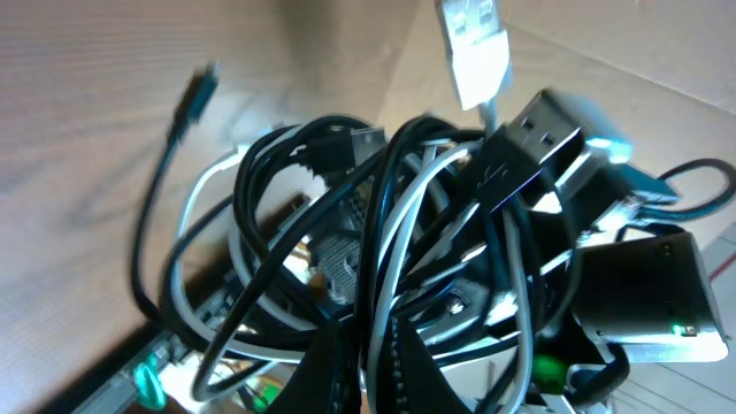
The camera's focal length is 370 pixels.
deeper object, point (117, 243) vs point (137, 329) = Point (137, 329)
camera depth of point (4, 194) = 18 centimetres
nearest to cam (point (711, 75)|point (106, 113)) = Point (106, 113)
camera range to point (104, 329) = 30 centimetres
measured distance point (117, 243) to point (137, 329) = 12 centimetres
